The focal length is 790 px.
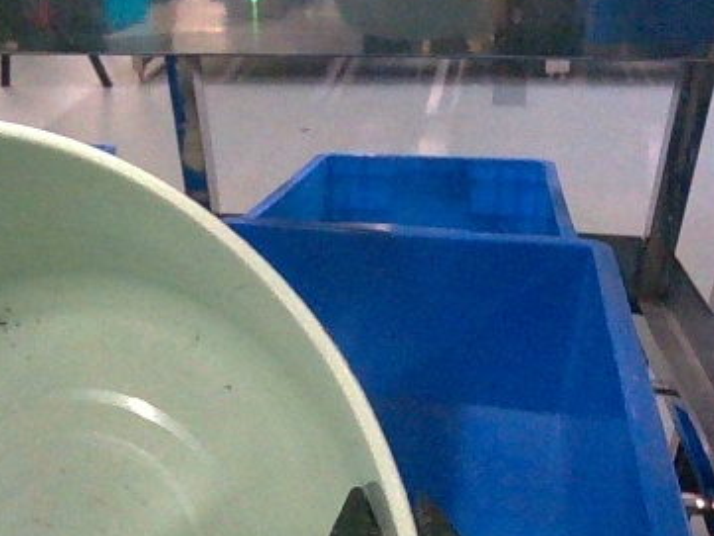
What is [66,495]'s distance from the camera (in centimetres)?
11.7

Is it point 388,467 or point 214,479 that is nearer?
point 388,467

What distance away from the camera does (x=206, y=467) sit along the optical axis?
0.377 feet

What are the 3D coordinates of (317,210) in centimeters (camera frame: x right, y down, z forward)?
(-5.5, -7.7, 109.2)

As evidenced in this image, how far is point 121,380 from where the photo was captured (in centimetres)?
11.8

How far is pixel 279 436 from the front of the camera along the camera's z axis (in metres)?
0.108

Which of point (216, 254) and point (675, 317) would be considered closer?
point (216, 254)

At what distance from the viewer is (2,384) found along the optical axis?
0.120 m

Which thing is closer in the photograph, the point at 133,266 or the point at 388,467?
the point at 388,467

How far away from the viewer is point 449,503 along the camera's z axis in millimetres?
607

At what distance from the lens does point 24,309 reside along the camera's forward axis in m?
0.117

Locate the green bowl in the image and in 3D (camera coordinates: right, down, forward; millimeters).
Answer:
[8, 499], at (-54, 36, 118)

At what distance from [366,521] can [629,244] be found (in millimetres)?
1075

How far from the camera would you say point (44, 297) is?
0.380ft

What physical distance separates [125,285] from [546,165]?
3.333 feet

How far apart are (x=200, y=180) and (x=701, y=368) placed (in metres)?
0.706

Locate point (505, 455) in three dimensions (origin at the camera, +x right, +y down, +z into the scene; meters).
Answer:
(0.126, 0.160, 0.666)

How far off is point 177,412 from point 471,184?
1.040m
